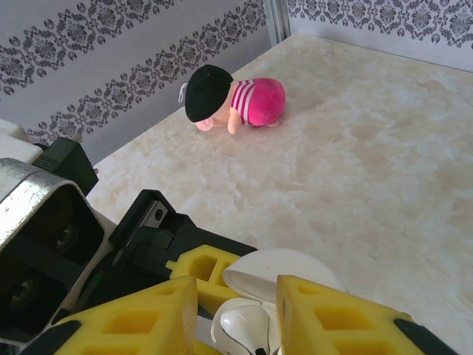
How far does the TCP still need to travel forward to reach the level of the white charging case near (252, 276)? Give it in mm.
7 mm

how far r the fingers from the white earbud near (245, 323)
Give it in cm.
1.8 cm

